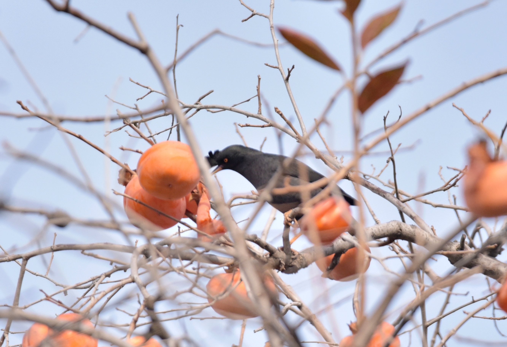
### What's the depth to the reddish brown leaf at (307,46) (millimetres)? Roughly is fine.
521 mm

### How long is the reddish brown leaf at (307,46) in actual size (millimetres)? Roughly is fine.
63 mm

